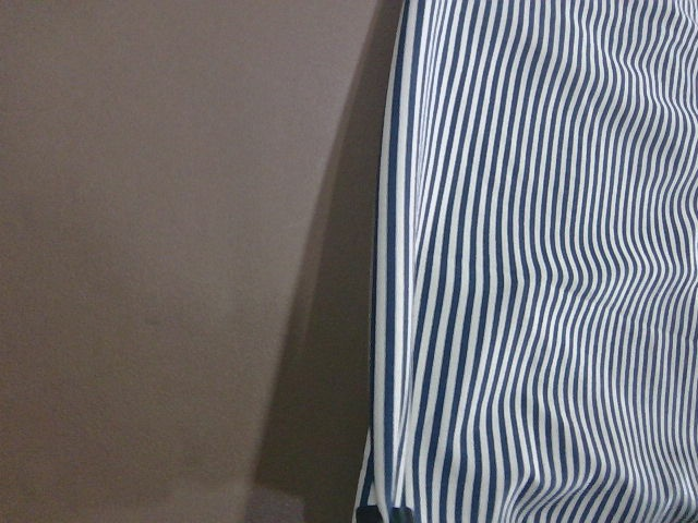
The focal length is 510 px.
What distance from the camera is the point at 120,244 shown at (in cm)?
16.1

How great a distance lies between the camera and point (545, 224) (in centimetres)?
23.9

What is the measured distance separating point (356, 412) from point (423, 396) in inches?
1.13

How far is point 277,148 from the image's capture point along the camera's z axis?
0.19m

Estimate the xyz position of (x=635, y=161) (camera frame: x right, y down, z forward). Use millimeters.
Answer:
(154, -56, 274)

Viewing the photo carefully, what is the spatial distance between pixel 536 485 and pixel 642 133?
19.5 cm

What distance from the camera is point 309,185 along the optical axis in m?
0.19

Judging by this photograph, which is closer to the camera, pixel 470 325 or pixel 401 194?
pixel 401 194

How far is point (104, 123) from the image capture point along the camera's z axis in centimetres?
16.3

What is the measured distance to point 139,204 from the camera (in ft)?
0.54

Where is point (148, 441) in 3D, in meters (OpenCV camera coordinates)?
(-0.063, 0.056, 0.159)

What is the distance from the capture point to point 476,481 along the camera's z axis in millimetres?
201

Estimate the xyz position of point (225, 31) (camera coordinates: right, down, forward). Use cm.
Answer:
(-4.5, -8.5, 18.4)

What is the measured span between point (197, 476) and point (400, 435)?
68 mm

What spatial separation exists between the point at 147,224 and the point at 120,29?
0.217ft

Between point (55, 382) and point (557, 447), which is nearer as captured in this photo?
point (55, 382)

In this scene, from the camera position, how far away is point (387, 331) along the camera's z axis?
0.16m

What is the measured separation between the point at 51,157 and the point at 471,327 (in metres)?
0.17

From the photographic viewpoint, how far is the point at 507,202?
0.23 metres

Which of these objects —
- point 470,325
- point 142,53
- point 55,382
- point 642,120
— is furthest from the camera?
point 642,120

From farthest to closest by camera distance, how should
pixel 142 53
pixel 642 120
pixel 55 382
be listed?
pixel 642 120
pixel 142 53
pixel 55 382

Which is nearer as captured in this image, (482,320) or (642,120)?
(482,320)

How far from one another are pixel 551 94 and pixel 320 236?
5.76 inches
